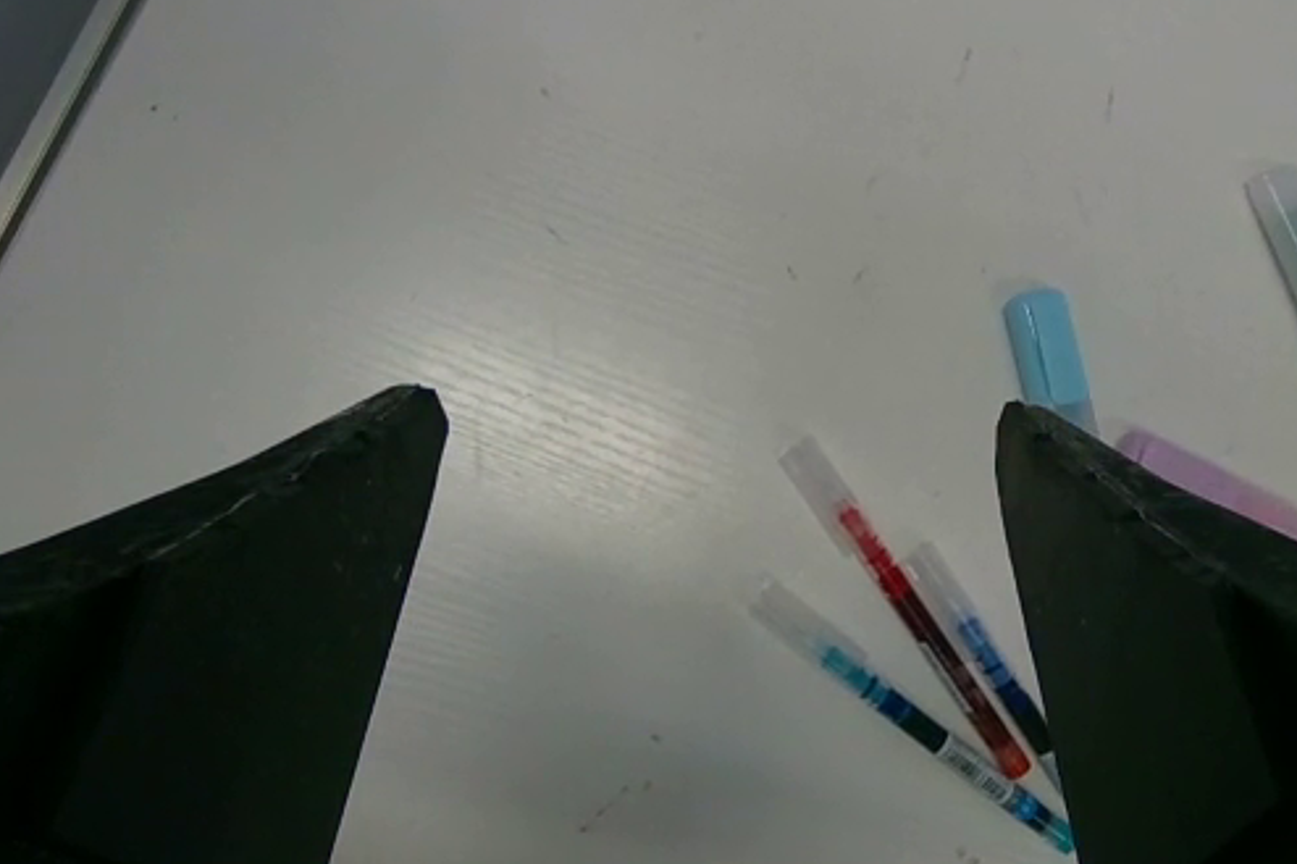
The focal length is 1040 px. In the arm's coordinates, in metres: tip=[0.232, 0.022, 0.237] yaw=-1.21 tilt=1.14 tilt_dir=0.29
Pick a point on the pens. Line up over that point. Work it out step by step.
Pens: pixel (925, 623)
Where the gripper would land: (638, 506)
Offset right in the image ≈ 0.104 m
Offset up in the image ≈ -0.040 m
Image right, in the arm's axes = (cos(yaw), sin(yaw)) = (cos(-1.21), sin(-1.21)) = (0.353, -0.936)
Image up, in the arm's axes = (-sin(yaw), cos(yaw)) = (0.936, 0.353)
Move = offset right × image right + offset up × image up = 0.104 × (0.353, -0.936) + (-0.040) × (0.936, 0.353) = (-0.001, -0.111) m
New position = tip + move = (0.232, 0.022) + (-0.001, -0.111) = (0.231, -0.089) m
Length of the move = √((-0.001)² + (-0.111)²) = 0.111 m
Already lined up (within 0.02 m)? 0.111 ≥ 0.02, so no
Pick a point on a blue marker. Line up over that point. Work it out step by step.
Blue marker: pixel (1048, 353)
Where the gripper would land: (638, 506)
Offset right in the image ≈ 0.153 m
Offset up in the image ≈ 0.059 m
Image right, in the arm's axes = (cos(yaw), sin(yaw)) = (cos(-1.21), sin(-1.21)) = (0.353, -0.936)
Image up, in the arm's axes = (-sin(yaw), cos(yaw)) = (0.936, 0.353)
Move = offset right × image right + offset up × image up = 0.153 × (0.353, -0.936) + 0.059 × (0.936, 0.353) = (0.109, -0.122) m
New position = tip + move = (0.232, 0.022) + (0.109, -0.122) = (0.341, -0.100) m
Length of the move = √(0.109² + (-0.122)²) = 0.164 m
Already lined up (within 0.02 m)? 0.164 ≥ 0.02, so no
